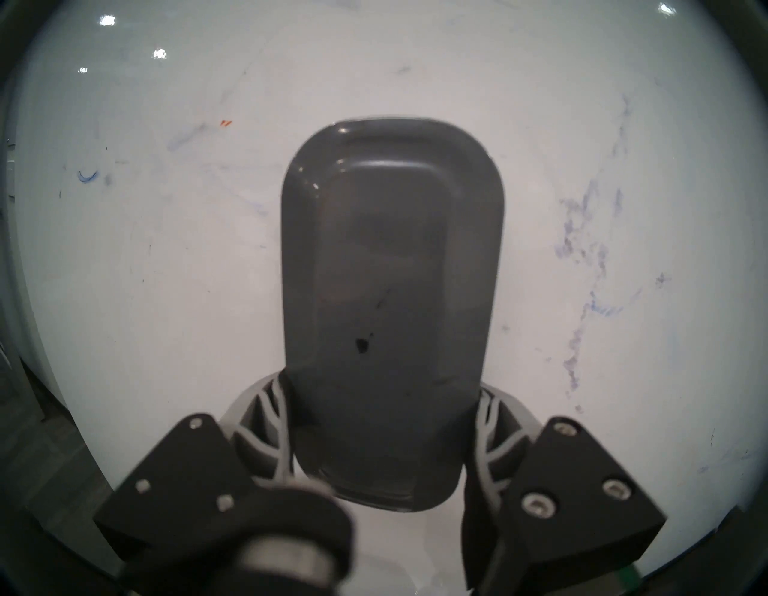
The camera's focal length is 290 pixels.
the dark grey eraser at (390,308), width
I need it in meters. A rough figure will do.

It's about 0.06 m across.

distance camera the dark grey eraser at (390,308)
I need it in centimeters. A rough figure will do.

Around 8 cm.

